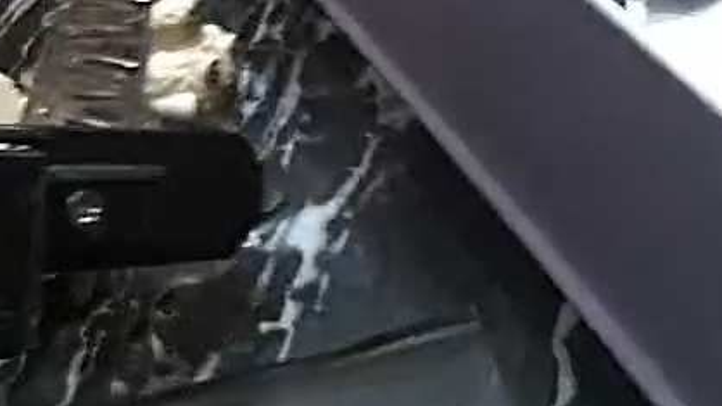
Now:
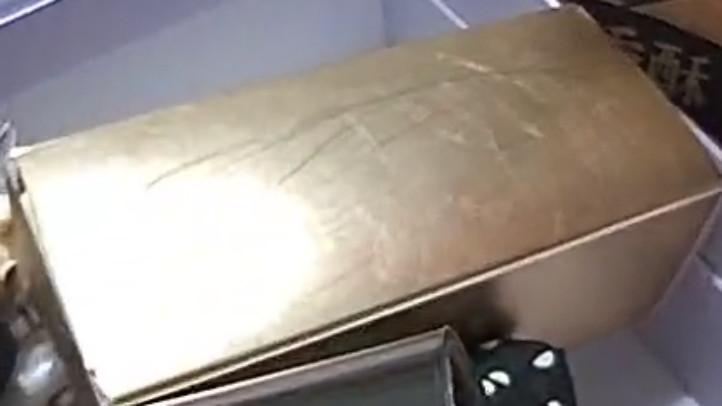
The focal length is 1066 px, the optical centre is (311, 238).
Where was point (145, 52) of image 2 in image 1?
out of view
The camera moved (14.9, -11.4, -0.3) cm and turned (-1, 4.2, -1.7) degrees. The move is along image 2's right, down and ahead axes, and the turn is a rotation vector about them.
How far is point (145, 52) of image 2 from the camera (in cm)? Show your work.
In image 1: out of view, so can't triangulate
Depth ≈ 22.9 cm
